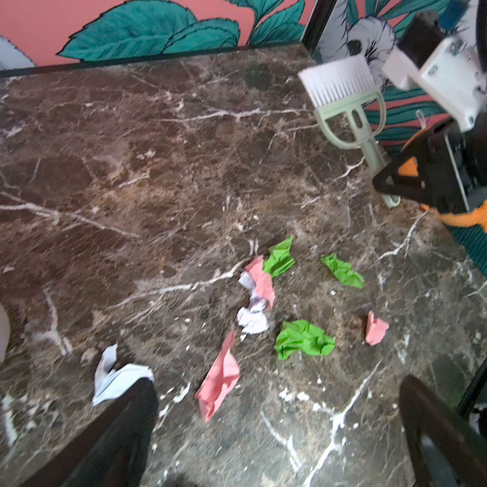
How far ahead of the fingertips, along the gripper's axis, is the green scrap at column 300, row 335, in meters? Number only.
0.190
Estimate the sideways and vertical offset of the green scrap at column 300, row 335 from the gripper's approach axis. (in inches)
right by 1.4, then down by 6.6
